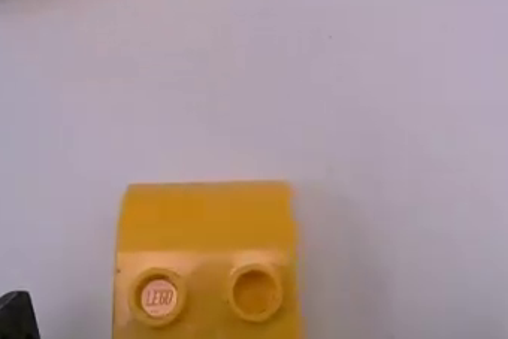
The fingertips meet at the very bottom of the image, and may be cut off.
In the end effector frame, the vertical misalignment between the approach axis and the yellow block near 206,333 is 0.2 centimeters down.
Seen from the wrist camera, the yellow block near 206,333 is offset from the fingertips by 1.3 centimeters left.
